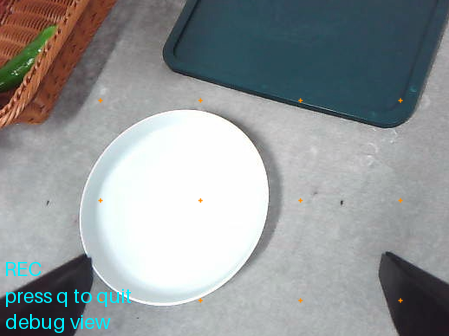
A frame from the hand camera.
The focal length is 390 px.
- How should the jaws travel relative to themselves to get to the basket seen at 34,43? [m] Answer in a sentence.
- It's 0.216 m to the left, 0.048 m up and 0.339 m forward.
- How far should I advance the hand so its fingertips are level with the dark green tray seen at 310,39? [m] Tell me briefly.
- The dark green tray seen at 310,39: 0.323 m.
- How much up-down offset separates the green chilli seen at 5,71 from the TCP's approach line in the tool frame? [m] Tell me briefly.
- Around 0.021 m up, I think.
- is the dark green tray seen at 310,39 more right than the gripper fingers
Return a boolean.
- true
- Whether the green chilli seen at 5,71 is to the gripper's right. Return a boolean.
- false
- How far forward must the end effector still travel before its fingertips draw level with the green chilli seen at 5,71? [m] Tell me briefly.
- 0.323 m or so.
